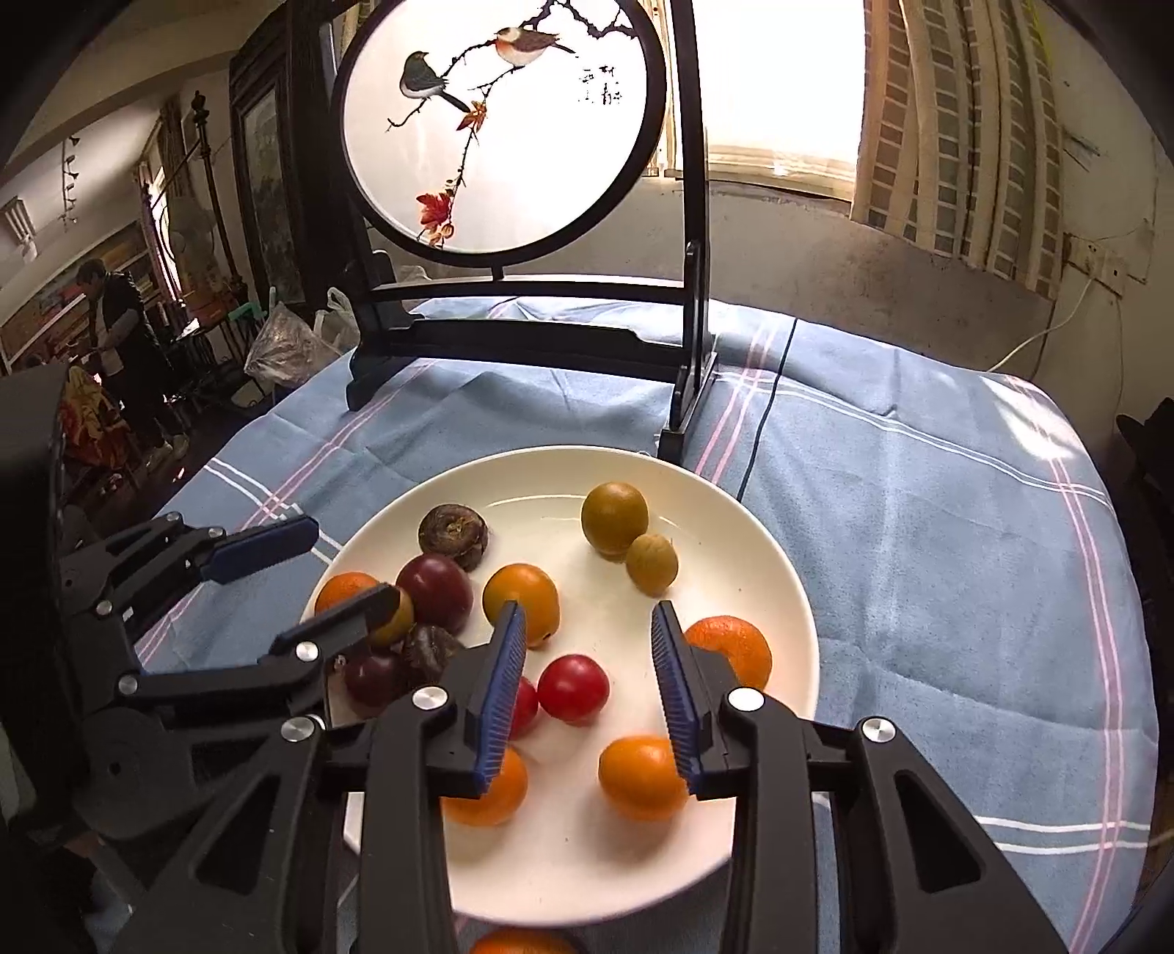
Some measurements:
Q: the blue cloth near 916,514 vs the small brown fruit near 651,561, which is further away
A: the blue cloth
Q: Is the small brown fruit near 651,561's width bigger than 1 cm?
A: yes
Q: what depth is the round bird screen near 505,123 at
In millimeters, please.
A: about 248 mm
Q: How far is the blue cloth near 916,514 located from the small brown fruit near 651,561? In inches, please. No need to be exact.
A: about 8 in
